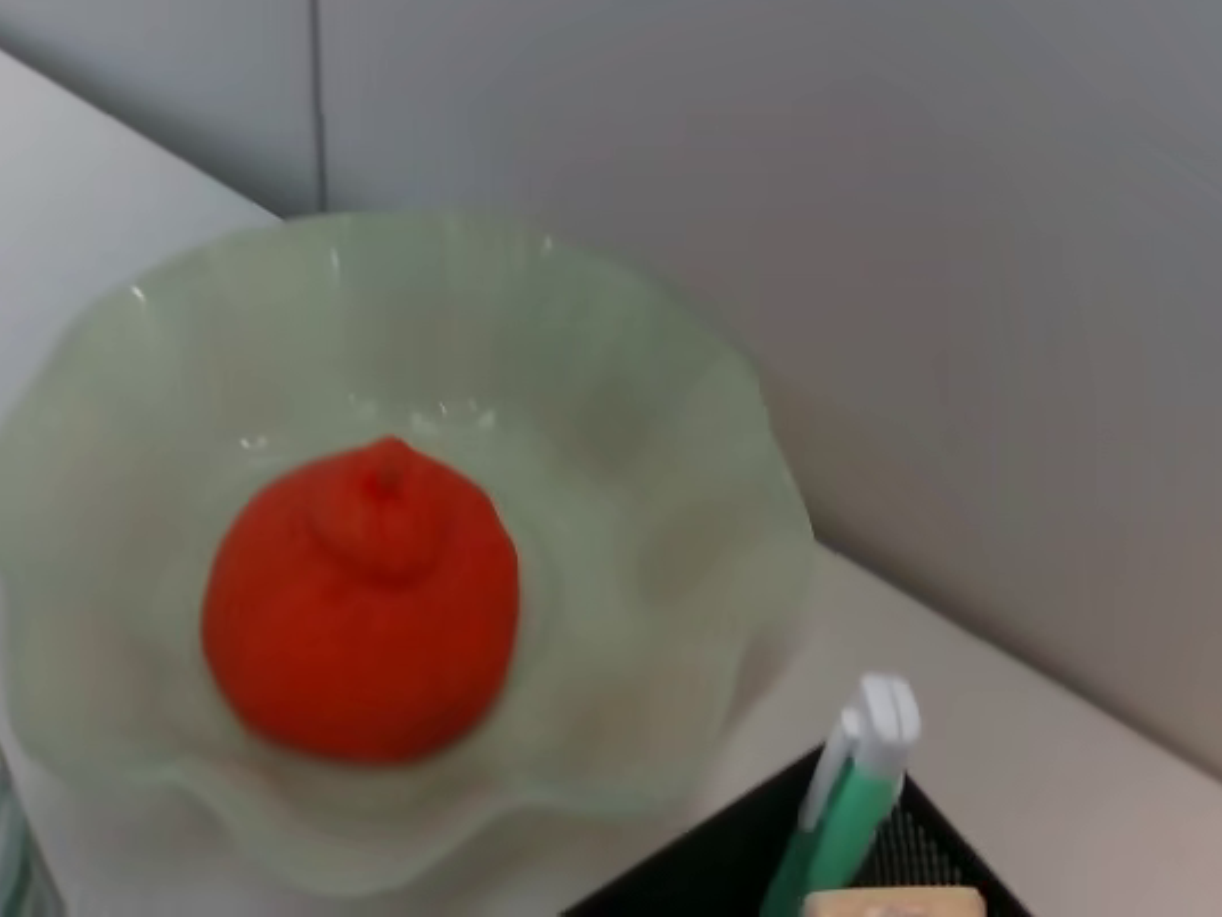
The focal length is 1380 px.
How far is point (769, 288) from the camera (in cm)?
40.4
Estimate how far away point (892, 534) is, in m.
0.427
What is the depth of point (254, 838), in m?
0.296
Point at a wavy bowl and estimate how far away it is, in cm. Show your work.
Location: (112, 441)
Edges: (7, 646), (772, 434)
Apparent size = √((772 - 7)² + (646 - 434)²) = 794 px
Physical size ≈ 20.5 cm
Distance = focal length · physical size / apparent size = 1380 · 20.5 / 794 = 35.6 cm
